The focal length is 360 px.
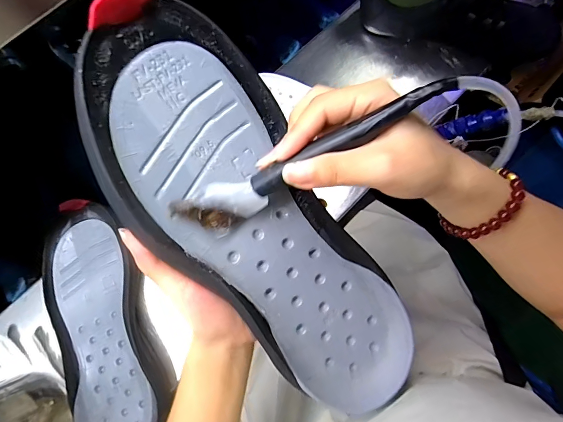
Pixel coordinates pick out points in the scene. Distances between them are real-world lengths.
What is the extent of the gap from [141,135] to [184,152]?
28mm

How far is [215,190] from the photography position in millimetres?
225

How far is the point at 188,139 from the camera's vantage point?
0.233m

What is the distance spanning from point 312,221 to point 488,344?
0.861ft

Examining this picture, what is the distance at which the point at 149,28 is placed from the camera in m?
0.202

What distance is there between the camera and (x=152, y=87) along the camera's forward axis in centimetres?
21.4

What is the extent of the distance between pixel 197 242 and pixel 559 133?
31.71 inches

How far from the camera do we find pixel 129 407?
0.482m

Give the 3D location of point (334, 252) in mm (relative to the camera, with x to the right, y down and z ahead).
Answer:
(40, 30, 272)

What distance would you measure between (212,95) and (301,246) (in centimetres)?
12.1

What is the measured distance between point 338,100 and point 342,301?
0.156m

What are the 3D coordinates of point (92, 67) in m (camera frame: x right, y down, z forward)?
(-0.102, -0.078, 0.195)

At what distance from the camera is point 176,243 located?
9.43 inches

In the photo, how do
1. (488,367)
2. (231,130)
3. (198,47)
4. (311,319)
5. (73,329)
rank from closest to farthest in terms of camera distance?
(198,47), (231,130), (311,319), (488,367), (73,329)

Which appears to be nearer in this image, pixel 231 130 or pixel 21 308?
pixel 231 130

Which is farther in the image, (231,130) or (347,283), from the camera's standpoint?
(347,283)

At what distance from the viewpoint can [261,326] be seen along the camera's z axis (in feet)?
0.855

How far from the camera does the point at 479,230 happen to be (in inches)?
9.57

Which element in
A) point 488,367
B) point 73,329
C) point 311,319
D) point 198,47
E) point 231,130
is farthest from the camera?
point 73,329

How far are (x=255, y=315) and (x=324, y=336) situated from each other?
0.060 m

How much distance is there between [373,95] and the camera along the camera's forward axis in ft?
0.650

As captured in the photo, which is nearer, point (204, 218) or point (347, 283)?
point (204, 218)

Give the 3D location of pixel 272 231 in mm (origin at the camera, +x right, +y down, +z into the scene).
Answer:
(-6, 14, 260)
